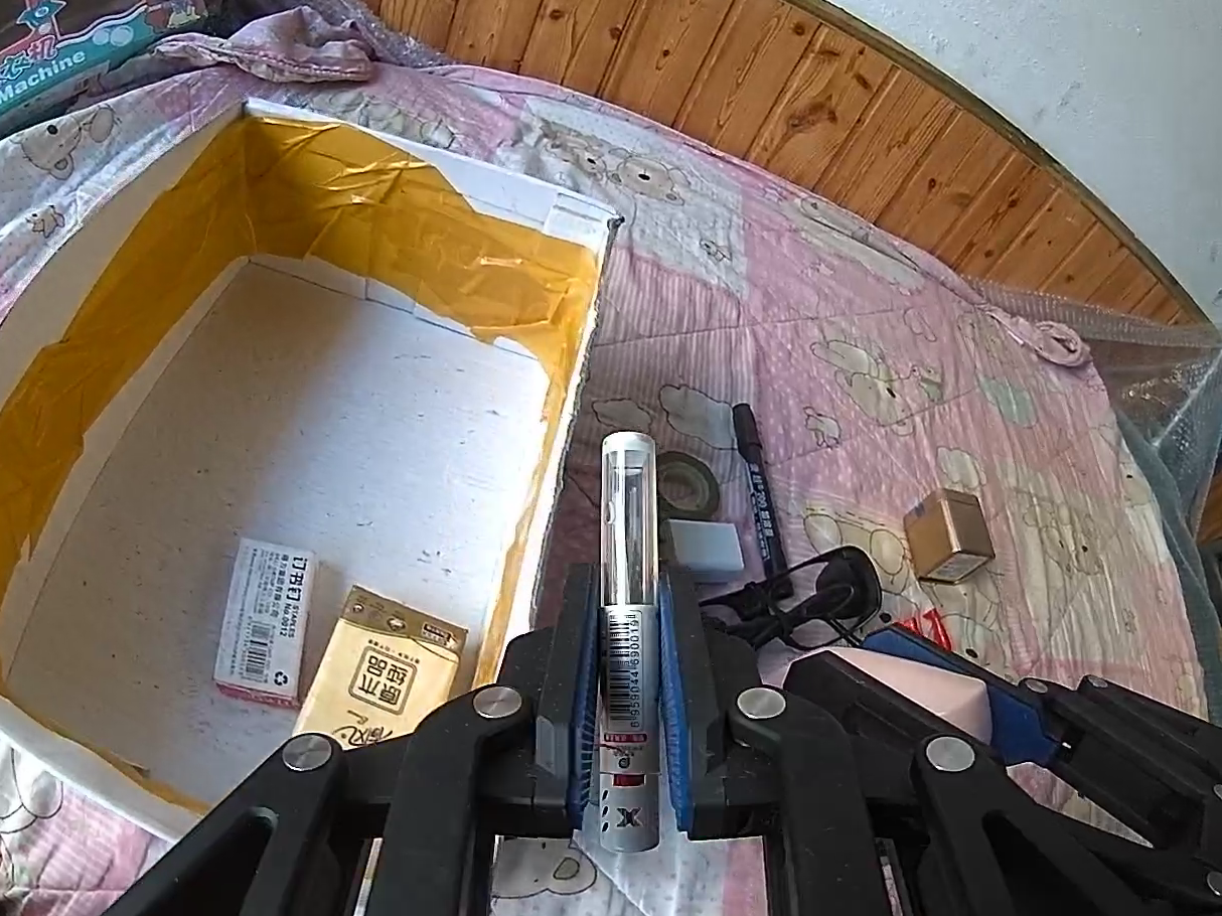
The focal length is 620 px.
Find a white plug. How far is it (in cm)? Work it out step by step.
Location: (708, 550)
Edges: (707, 521), (707, 583)
Apparent span = 583 - 521 = 62 px
Actual span ~ 3.4 cm
Distance = focal length * actual span / apparent span = 620 * 3.4 / 62 = 34.0 cm
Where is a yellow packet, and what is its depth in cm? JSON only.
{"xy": [384, 670], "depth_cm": 21.9}
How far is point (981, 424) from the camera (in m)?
0.556
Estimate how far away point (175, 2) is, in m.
0.371
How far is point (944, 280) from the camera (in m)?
0.715
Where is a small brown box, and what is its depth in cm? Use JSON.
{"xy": [951, 535], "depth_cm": 37.2}
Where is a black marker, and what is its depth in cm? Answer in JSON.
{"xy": [757, 477], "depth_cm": 38.0}
